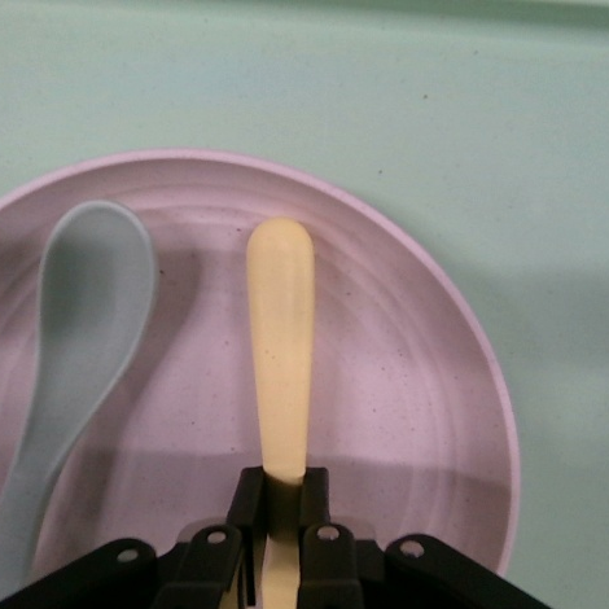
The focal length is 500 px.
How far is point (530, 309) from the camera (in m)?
0.167
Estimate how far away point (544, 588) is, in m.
0.175
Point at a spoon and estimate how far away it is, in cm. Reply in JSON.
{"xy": [97, 272], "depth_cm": 14.9}
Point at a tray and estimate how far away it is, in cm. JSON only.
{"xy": [543, 141], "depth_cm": 16.1}
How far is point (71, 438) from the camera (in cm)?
15.2
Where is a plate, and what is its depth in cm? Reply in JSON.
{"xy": [413, 433], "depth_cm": 16.8}
